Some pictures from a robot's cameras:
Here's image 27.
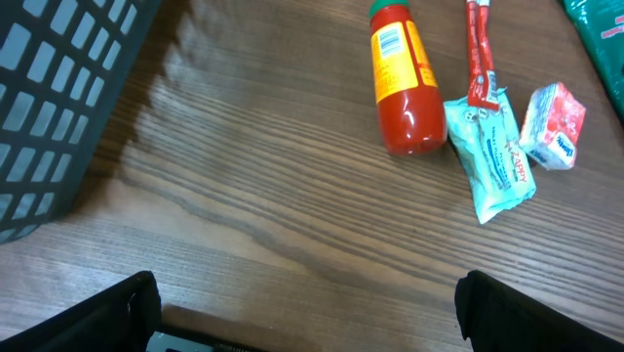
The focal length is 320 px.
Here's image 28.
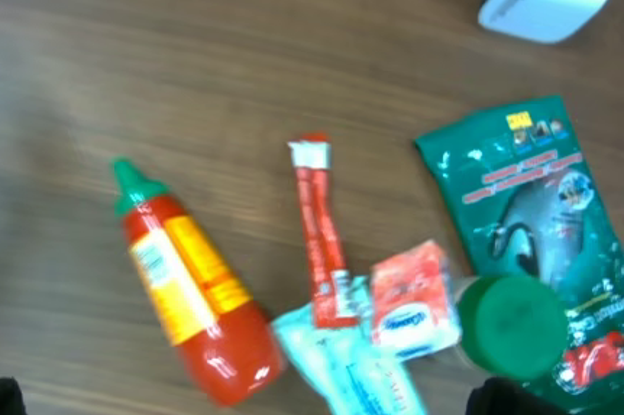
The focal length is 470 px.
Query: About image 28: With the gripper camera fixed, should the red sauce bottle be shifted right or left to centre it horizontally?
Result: right
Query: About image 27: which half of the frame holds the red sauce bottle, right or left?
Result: right
